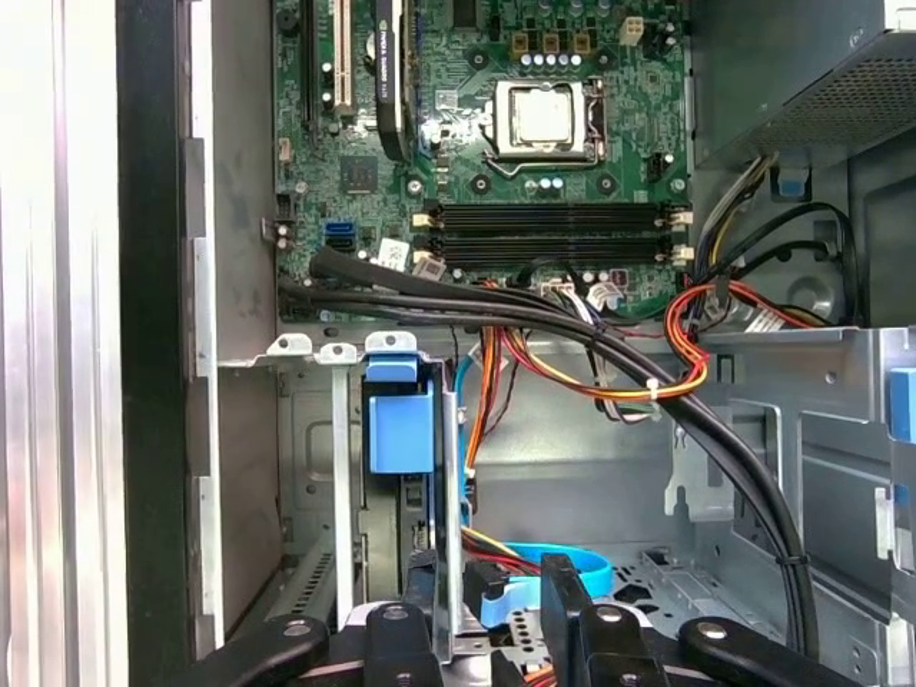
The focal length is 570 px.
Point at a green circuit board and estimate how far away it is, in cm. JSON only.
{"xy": [335, 175], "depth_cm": 33.2}
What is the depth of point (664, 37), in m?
0.34
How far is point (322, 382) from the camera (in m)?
0.34
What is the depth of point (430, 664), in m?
0.09
